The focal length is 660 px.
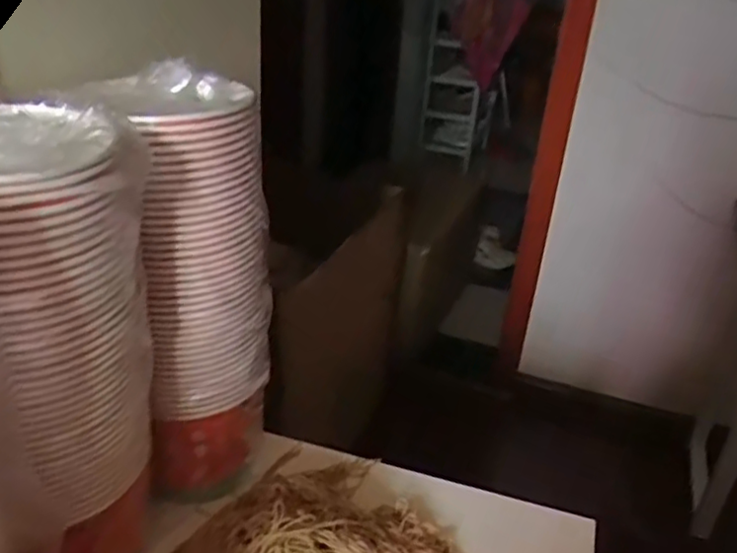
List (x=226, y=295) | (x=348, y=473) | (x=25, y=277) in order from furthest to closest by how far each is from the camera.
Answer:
(x=348, y=473) → (x=226, y=295) → (x=25, y=277)

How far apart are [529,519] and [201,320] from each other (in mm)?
435

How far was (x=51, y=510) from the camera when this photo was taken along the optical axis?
1.593 ft

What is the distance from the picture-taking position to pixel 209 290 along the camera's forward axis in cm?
59.4

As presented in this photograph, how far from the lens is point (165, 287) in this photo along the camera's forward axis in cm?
58.4

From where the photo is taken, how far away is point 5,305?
0.422m

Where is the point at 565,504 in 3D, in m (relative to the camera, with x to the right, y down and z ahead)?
(0.776, 0.897, 2.609)

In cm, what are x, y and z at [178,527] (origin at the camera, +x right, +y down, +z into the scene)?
(-19.9, 26.3, 69.3)

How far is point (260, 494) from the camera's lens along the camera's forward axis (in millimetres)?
663

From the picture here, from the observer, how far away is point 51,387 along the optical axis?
1.550 feet

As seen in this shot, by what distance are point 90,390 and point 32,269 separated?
119mm

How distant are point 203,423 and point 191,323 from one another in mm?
124

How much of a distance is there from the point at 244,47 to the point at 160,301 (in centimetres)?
47.5

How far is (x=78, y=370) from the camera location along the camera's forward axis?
48.1 centimetres

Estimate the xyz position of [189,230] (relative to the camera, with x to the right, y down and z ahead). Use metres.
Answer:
(-0.152, -0.039, 0.561)

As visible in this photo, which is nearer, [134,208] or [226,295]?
[134,208]

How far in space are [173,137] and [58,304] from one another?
0.160 m

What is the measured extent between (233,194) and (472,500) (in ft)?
1.477

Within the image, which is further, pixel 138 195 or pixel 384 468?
pixel 384 468

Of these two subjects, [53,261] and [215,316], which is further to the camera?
[215,316]

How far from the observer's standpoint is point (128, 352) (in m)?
0.510

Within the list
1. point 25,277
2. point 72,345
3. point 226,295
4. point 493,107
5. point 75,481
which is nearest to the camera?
point 25,277

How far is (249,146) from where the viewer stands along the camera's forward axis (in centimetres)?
56.2
